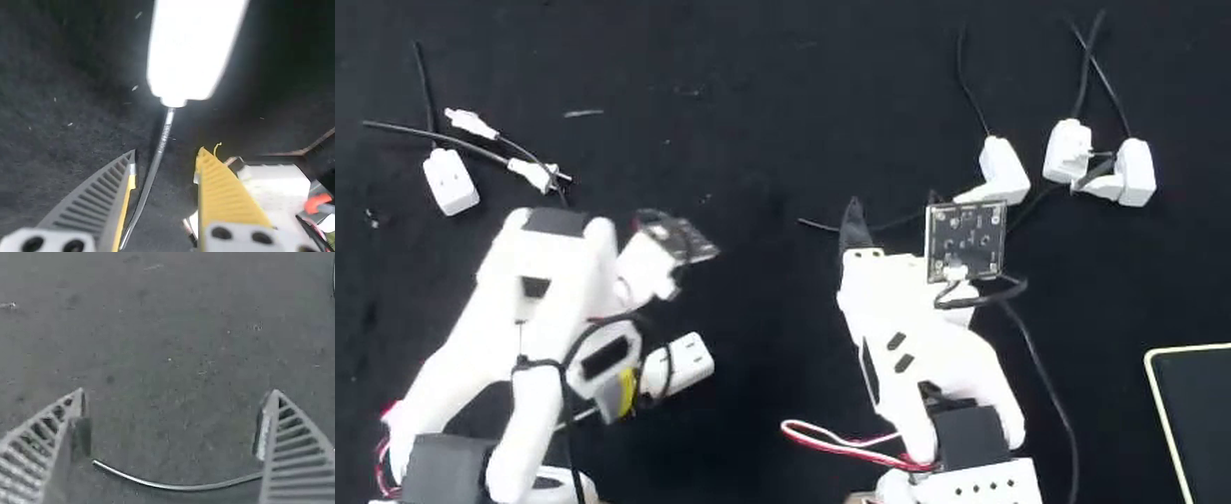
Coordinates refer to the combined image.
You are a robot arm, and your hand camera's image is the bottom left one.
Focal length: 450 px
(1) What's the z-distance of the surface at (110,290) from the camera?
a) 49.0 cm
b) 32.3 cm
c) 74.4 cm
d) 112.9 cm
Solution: b)
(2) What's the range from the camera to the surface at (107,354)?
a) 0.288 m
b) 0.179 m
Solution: a)
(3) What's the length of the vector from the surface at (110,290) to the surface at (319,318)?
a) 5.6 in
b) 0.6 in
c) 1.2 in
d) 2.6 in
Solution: a)
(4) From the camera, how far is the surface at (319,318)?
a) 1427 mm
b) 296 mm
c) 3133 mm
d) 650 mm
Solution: b)
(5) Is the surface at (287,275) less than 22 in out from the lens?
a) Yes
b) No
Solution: a)
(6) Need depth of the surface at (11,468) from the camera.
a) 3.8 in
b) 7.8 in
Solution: a)
